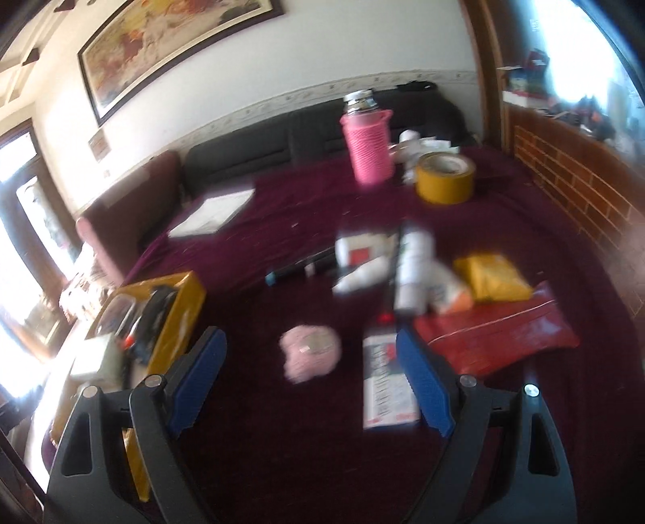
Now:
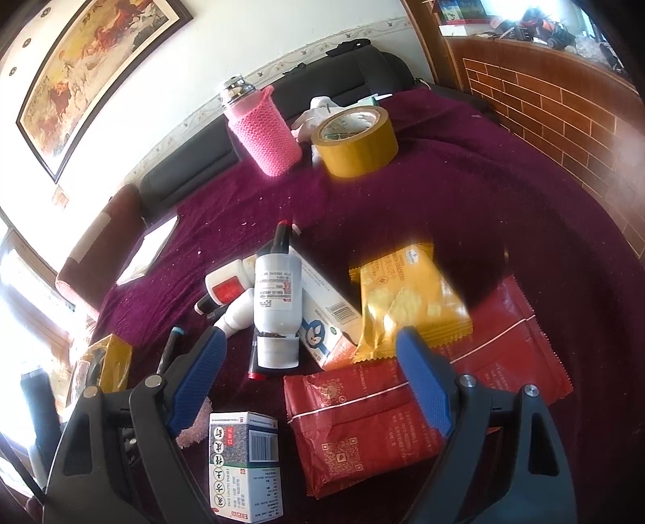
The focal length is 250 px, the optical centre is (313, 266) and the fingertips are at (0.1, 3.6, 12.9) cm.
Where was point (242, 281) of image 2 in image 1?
[375, 251]
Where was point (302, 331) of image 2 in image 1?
[425, 291]
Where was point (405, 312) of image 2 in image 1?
[502, 284]
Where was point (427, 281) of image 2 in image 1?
[509, 271]
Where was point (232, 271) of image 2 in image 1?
[365, 243]
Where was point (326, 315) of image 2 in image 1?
[447, 282]
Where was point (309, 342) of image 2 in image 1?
[431, 298]
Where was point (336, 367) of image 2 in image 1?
[456, 312]
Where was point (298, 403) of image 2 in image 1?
[435, 331]
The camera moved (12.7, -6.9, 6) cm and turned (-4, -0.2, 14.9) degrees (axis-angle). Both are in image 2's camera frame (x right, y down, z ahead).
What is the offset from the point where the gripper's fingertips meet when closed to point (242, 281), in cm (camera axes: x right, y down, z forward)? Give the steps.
Match in image 1: (375, 251)
Lens distortion: small
With the camera's turn undone = (375, 251) rotated by (4, 0.2, -14.9) degrees = (368, 218)
Parallax in x = 368 − 242 = 126 px
Pixels from centre = 368 − 313 = 55 px
Depth = (focal length × move right − pixels from centre × move ahead) ÷ parallax = (250 × 12.7 − 55 × 6) ÷ 126 = (3175 − 330) ÷ 126 = 2845 ÷ 126 = 22.6 cm
Right of the camera ≈ -6.6 cm
Down from the camera ≈ 1.4 cm
From the fingertips = (right, down, depth) − fingertips = (-6.6, 1.4, 22.6) − (0.1, 3.6, 12.9) = (-6.7, -2.2, 9.7) cm
Between the fingers? no
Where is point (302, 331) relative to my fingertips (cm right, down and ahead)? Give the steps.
Match in image 1: (425, 291)
Lens distortion: too large to triangulate
Estimated depth ≈ 17.5 cm
Right of the camera ≈ -0.8 cm
Down from the camera ≈ 4.7 cm
From the fingertips = (right, down, depth) − fingertips = (-0.8, 4.7, 17.5) − (0.1, 3.6, 12.9) = (-0.9, 1.1, 4.6) cm
Between the fingers? no
